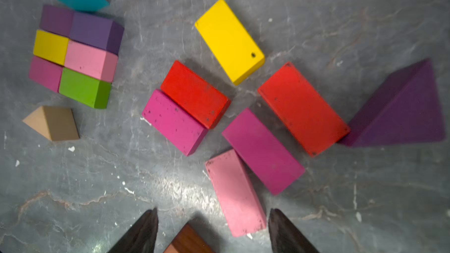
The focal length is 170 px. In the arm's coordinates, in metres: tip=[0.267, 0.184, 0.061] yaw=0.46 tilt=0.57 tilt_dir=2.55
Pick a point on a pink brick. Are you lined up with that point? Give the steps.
Pink brick: at (235, 193)
Where the gripper would land: (229, 191)
Error right in the image ≈ 0.004 m
Error up in the image ≈ -0.002 m
Image right, in the arm's axes = (cos(yaw), sin(yaw)) = (cos(0.46), sin(0.46)) = (0.896, 0.444)
Image up, in the arm's axes = (-sin(yaw), cos(yaw)) = (-0.444, 0.896)
Move = error right × image right + error up × image up = 0.004 × (0.896, 0.444) + (-0.002) × (-0.444, 0.896) = (0.004, 0.000) m
Target = tip + move = (0.267, 0.184) + (0.004, 0.000) = (0.271, 0.184) m
Distance to move = √(0.004² + 0.000²) = 0.004 m
Lined up (within 0.02 m)? 0.004 < 0.02, so yes
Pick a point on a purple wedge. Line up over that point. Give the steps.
Purple wedge: at (402, 113)
Where the gripper would land: (229, 191)
Error right in the image ≈ 0.099 m
Error up in the image ≈ 0.056 m
Image right, in the arm's axes = (cos(yaw), sin(yaw)) = (cos(0.46), sin(0.46)) = (0.896, 0.444)
Image up, in the arm's axes = (-sin(yaw), cos(yaw)) = (-0.444, 0.896)
Move = error right × image right + error up × image up = 0.099 × (0.896, 0.444) + 0.056 × (-0.444, 0.896) = (0.064, 0.094) m
Target = tip + move = (0.267, 0.184) + (0.064, 0.094) = (0.331, 0.278) m
Distance to move = √(0.064² + 0.094²) = 0.114 m
Lined up to begin with (within 0.02 m)? 0.114 ≥ 0.02, so no
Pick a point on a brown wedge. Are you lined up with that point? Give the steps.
Brown wedge: at (186, 252)
Where the gripper would land: (229, 191)
Error right in the image ≈ -0.034 m
Error up in the image ≈ -0.048 m
Image right, in the arm's axes = (cos(yaw), sin(yaw)) = (cos(0.46), sin(0.46)) = (0.896, 0.444)
Image up, in the arm's axes = (-sin(yaw), cos(yaw)) = (-0.444, 0.896)
Move = error right × image right + error up × image up = -0.034 × (0.896, 0.444) + (-0.048) × (-0.444, 0.896) = (-0.009, -0.058) m
Target = tip + move = (0.267, 0.184) + (-0.009, -0.058) = (0.258, 0.126) m
Distance to move = √((-0.009)² + (-0.058)²) = 0.059 m
Lined up (within 0.02 m)? 0.059 ≥ 0.02, so no
